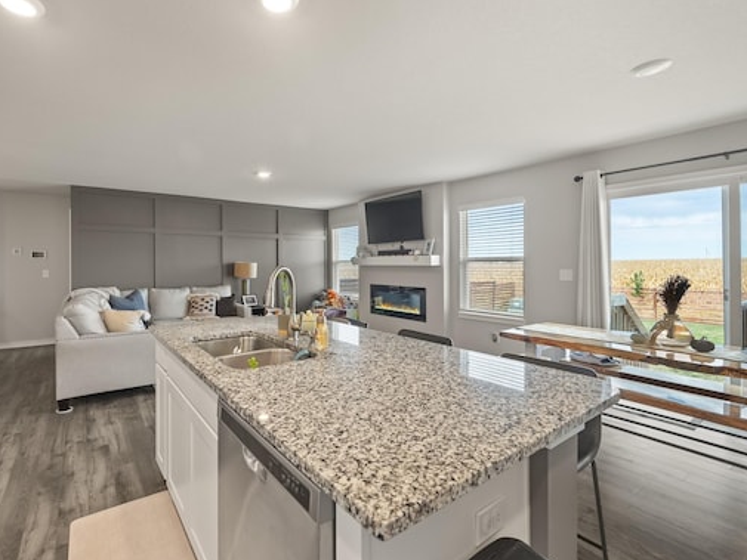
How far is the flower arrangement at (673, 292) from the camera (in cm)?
237.1
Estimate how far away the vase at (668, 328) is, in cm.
243.0
